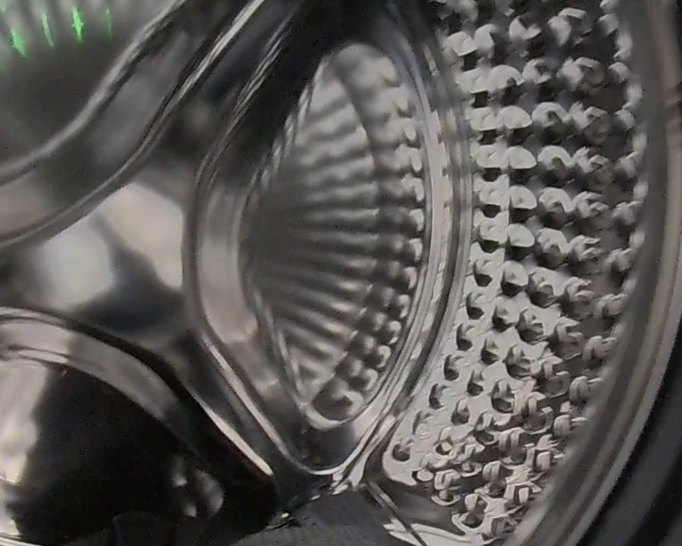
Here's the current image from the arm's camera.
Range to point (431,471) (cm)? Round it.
About 30 centimetres
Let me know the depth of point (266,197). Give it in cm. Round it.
About 28 centimetres
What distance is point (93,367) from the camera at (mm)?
About 236 millimetres
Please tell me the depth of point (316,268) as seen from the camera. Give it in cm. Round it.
About 32 centimetres
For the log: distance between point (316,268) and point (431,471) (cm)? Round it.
About 18 centimetres
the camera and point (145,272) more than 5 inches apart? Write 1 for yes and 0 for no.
1
